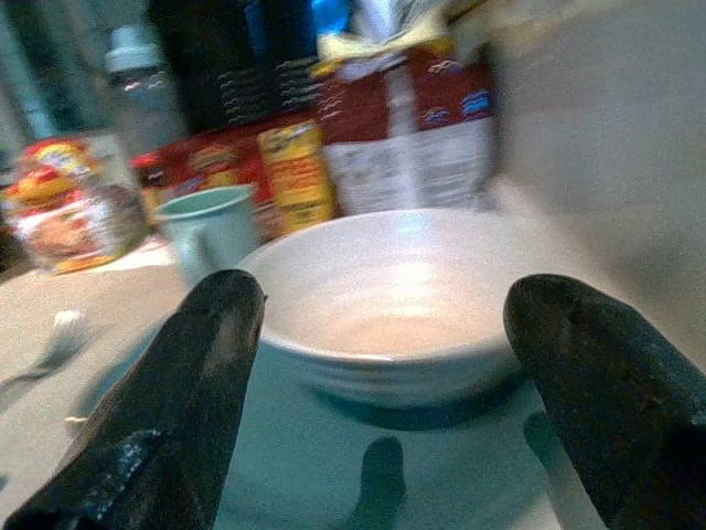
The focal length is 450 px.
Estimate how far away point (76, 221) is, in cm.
49.8
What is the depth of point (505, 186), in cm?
40.3
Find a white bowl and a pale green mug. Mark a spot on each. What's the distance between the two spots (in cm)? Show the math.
White bowl: pixel (383, 311), depth ≈ 26.1 cm
Pale green mug: pixel (210, 225), depth ≈ 34.1 cm
Offset in the image plane ≈ 13.8 cm
Depth offset = 34.1 - 26.1 = 8.0 cm
Distance = √(offset in the image plane² + depth offset²) = √(13.8² + 8.0²) = 16.0 cm
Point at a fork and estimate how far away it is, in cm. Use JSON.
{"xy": [70, 337], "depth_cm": 33.8}
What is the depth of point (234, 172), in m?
0.452
